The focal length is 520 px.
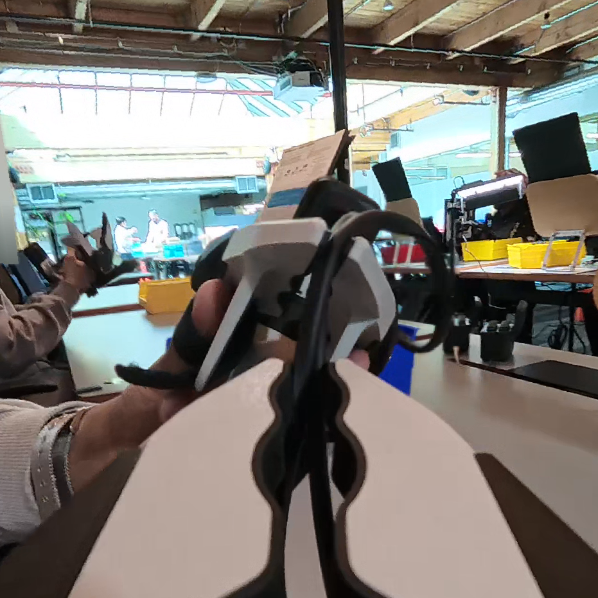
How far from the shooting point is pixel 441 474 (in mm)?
86

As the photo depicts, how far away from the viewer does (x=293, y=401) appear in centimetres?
12.2

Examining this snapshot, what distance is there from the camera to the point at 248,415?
103mm

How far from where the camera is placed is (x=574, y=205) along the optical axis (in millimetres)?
2116

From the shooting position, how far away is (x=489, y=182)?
2.468m

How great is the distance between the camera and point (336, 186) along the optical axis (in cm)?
29.0

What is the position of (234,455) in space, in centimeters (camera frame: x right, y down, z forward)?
(-1.2, 3.0, 9.1)

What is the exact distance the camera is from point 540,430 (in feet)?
1.791

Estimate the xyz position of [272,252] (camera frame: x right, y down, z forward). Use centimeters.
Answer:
(-0.7, -1.1, 16.3)

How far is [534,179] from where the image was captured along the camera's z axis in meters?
2.241

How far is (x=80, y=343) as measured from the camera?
131.8cm
